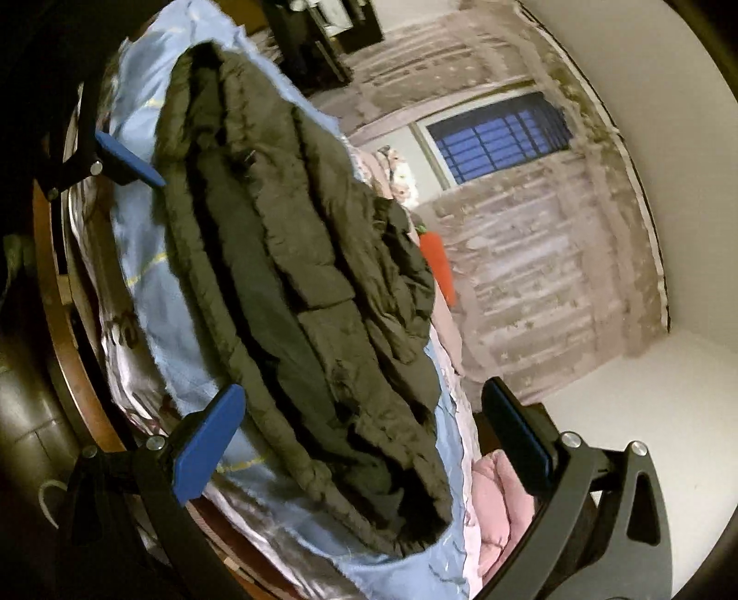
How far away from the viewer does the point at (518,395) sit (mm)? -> 1837
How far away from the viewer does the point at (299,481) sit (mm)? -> 169
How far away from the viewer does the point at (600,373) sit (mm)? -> 1624
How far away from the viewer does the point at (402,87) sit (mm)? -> 1511
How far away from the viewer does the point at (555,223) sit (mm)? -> 1563
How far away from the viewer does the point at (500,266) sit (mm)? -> 1729
